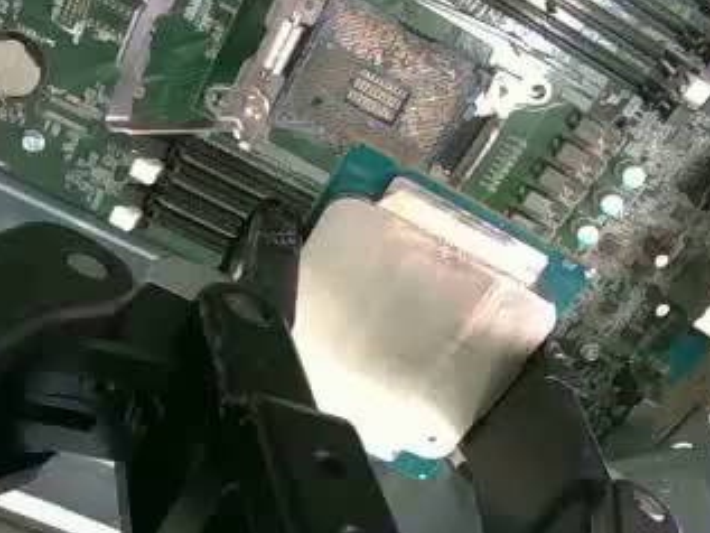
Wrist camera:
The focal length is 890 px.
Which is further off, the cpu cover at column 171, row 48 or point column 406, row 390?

The cpu cover at column 171, row 48

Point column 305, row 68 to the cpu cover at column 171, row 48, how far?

1.8 in

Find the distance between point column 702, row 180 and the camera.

12.8 in

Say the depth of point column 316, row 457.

3.3 in

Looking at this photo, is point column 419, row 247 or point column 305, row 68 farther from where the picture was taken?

Point column 305, row 68

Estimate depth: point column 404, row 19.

11.7 in

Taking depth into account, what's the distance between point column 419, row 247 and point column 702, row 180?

8.5 in

